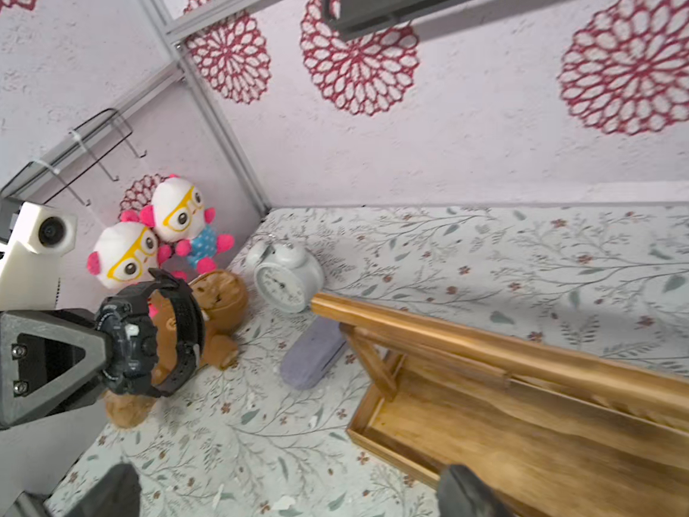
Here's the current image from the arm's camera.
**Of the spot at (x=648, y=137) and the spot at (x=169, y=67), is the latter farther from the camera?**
yes

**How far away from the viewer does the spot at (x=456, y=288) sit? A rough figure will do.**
approx. 24 inches

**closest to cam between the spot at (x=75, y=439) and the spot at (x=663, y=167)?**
the spot at (x=663, y=167)

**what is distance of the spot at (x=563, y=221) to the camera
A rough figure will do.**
approx. 24 inches

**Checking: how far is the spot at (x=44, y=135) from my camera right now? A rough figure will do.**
approx. 24 inches

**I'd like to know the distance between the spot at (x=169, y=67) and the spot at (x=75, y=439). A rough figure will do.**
approx. 28 inches

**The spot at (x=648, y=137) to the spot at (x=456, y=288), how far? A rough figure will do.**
approx. 12 inches

